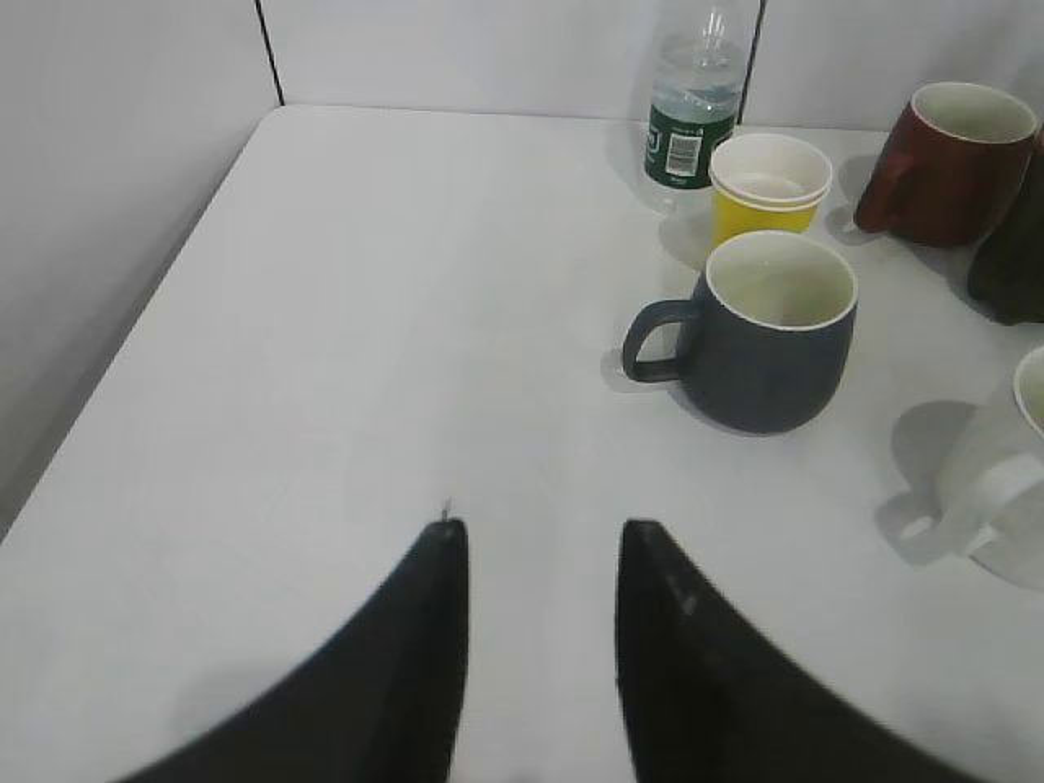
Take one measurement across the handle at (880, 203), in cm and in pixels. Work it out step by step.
Actual size: about 5.2 cm
Edges: (871, 231), (897, 154)
Size in the image = sqrt((897 - 871)^2 + (231 - 154)^2) = 81 px
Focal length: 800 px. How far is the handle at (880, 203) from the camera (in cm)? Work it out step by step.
Depth = focal length * actual size / size in the image = 800 * 5.2 / 81 = 51.4 cm
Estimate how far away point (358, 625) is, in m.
0.087
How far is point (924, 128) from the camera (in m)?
0.510
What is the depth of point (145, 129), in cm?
54.8
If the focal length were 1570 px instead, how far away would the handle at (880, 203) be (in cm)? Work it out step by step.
Depth = focal length * actual size / size in the image = 1570 * 5.2 / 81 = 100.8 cm
